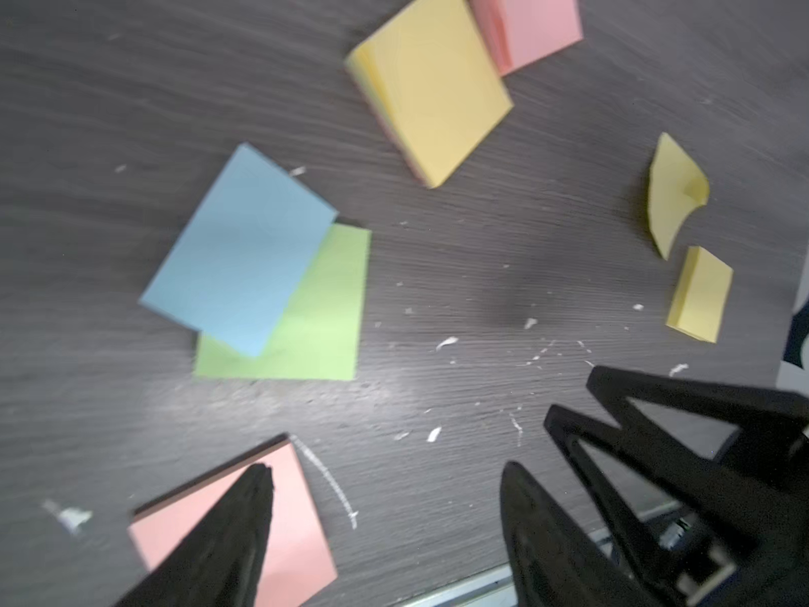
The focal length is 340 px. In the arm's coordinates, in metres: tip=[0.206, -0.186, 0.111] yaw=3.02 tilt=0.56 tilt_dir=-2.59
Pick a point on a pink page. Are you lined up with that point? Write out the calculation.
Pink page: pixel (300, 567)
Going straight down, the gripper lands at: (304, 378)
Offset right in the image ≈ -0.006 m
Offset up in the image ≈ -0.098 m
Image right, in the arm's axes = (cos(yaw), sin(yaw)) = (cos(3.02), sin(3.02)) = (-0.993, 0.121)
Image up, in the arm's axes = (-sin(yaw), cos(yaw)) = (-0.121, -0.993)
Move = offset right × image right + offset up × image up = -0.006 × (-0.993, 0.121) + (-0.098) × (-0.121, -0.993) = (0.018, 0.097) m
Goal = tip + move = (0.206, -0.186) + (0.018, 0.097) = (0.224, -0.089) m
Distance to move = √(0.018² + 0.097²) = 0.099 m
Lined up (within 0.02 m)? 0.099 ≥ 0.02, so no
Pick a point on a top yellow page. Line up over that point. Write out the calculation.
Top yellow page: pixel (424, 61)
Going straight down, the gripper lands at: (304, 378)
Offset right in the image ≈ 0.066 m
Offset up in the image ≈ 0.150 m
Image right, in the arm's axes = (cos(yaw), sin(yaw)) = (cos(3.02), sin(3.02)) = (-0.993, 0.121)
Image up, in the arm's axes = (-sin(yaw), cos(yaw)) = (-0.121, -0.993)
Move = offset right × image right + offset up × image up = 0.066 × (-0.993, 0.121) + 0.150 × (-0.121, -0.993) = (-0.084, -0.141) m
Goal = tip + move = (0.206, -0.186) + (-0.084, -0.141) = (0.122, -0.327) m
Distance to move = √((-0.084)² + (-0.141)²) = 0.164 m
Lined up already (within 0.02 m)? 0.164 ≥ 0.02, so no
